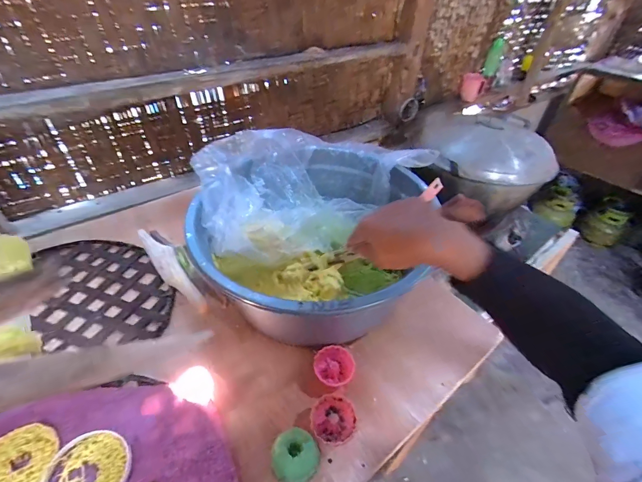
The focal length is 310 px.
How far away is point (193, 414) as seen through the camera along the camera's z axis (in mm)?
426

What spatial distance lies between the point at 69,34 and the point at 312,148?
60.8 cm

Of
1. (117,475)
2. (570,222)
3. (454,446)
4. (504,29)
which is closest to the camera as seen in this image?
(117,475)

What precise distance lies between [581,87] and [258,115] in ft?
7.411

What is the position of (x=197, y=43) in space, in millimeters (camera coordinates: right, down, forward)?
(-324, -516, 821)

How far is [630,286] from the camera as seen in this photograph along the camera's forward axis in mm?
1819

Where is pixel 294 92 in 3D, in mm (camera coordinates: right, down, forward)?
(-88, -486, 1028)

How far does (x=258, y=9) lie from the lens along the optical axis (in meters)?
0.860

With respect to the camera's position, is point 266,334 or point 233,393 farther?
point 266,334

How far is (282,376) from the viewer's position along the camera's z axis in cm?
49.5

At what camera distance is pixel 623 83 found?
1710 millimetres

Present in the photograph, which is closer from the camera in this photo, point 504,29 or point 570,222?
point 504,29

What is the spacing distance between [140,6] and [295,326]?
818 millimetres

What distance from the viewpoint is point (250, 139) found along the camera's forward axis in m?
0.626

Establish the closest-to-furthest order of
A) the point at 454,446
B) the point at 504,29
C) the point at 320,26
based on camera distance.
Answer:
the point at 320,26 → the point at 454,446 → the point at 504,29

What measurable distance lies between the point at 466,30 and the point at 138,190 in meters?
1.446

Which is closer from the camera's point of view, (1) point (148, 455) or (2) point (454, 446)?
(1) point (148, 455)

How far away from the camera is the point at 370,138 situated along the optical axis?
53.07 inches

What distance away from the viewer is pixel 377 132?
1329 millimetres

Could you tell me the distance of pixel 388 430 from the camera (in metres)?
0.432

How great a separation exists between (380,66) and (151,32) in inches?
30.97

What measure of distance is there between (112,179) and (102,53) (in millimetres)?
309

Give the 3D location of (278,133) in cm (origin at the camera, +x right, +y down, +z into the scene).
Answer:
(-8.5, -21.6, 63.2)
